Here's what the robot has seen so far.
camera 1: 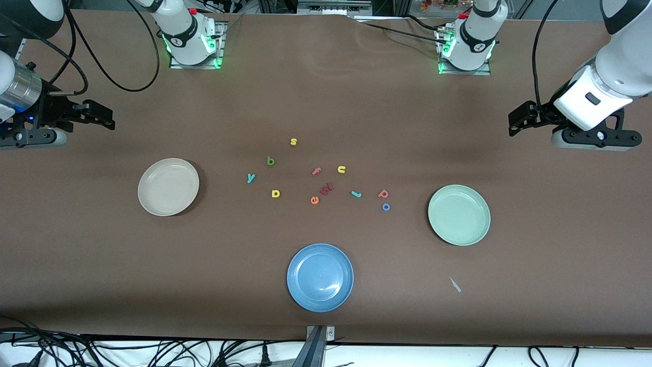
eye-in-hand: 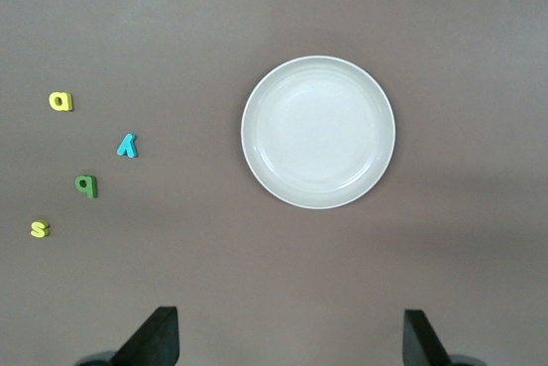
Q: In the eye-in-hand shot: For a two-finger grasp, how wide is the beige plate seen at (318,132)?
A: Roughly 0.198 m
